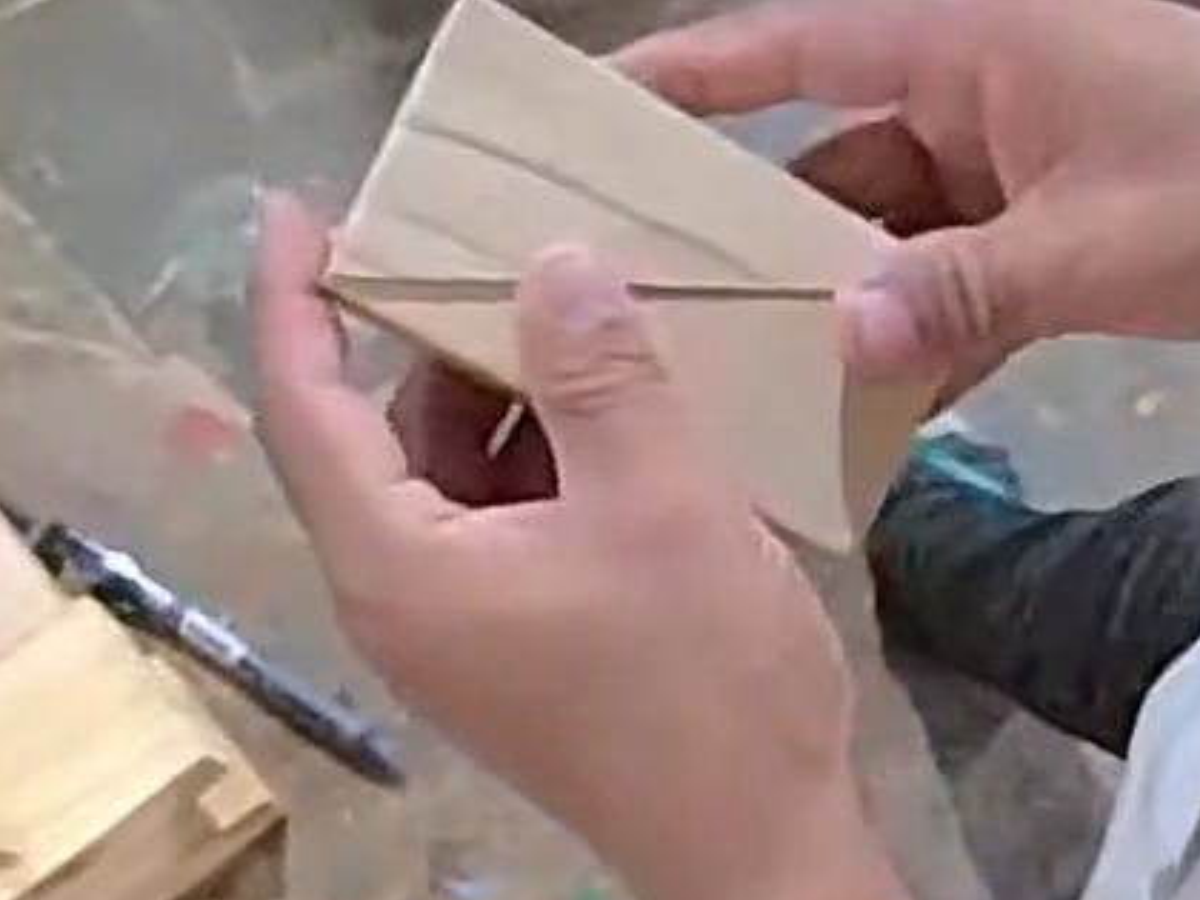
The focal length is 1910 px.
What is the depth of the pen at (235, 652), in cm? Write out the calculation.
Edge pixels: (14, 518), (400, 768)
Physical span across the line of sight ≈ 15.5 cm
Span in pixels = √((400 - 14)² + (768 - 518)²) = 460 px
Depth = focal length × physical span / span in pixels = 1910 × 15.5 / 460 = 64.4 cm
